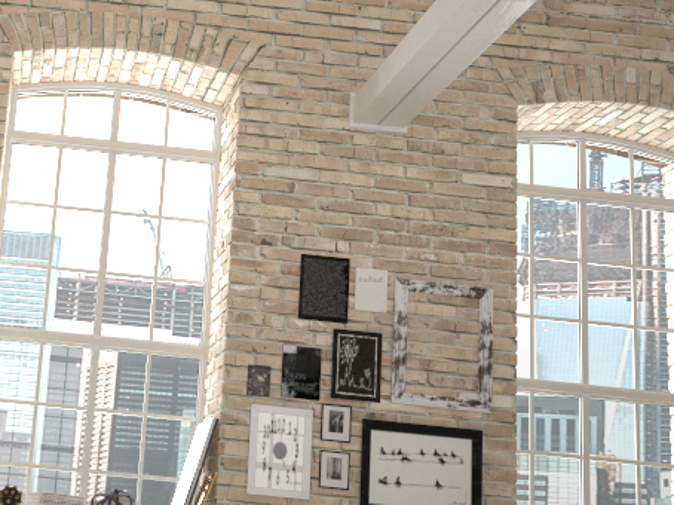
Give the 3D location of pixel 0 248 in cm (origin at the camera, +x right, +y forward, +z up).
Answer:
(-215, 835, 1)

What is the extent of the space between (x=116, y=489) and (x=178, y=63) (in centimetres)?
265

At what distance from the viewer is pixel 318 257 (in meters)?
8.14

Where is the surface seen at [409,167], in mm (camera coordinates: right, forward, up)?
(431, 8425, 531)

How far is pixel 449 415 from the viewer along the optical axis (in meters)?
8.17

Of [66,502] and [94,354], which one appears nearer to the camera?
[66,502]

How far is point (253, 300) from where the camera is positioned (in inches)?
315

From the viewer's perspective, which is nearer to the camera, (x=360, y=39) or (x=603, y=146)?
(x=360, y=39)

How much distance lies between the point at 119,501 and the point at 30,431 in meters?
0.70

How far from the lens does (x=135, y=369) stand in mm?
8434

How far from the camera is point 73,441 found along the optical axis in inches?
325

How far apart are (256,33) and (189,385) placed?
228 cm

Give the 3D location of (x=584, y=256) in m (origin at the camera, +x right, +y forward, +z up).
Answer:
(1.60, 9.34, -0.01)

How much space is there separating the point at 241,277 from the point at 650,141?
318 centimetres

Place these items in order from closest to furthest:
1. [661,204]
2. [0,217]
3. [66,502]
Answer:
[66,502] → [0,217] → [661,204]

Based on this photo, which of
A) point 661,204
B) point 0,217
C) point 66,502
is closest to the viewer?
point 66,502

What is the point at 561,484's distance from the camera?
900 cm

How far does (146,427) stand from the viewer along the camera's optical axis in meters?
8.38

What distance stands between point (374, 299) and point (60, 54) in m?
2.45

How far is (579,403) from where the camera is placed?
9.14 meters

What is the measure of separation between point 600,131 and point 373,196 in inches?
77.0

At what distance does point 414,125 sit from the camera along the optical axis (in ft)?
27.9

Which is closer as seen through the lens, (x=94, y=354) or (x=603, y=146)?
(x=94, y=354)
